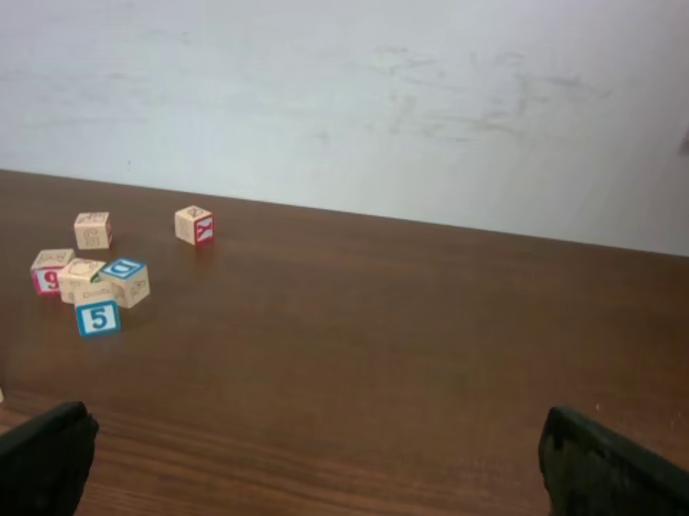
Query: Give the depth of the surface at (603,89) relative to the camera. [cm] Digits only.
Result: 53.7
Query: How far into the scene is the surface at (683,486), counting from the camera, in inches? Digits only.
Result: 2.6
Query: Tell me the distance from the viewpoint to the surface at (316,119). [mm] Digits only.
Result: 581
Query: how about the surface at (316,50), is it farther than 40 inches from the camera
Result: No.
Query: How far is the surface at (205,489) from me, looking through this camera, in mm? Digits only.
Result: 261
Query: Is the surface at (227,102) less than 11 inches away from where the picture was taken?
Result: No.
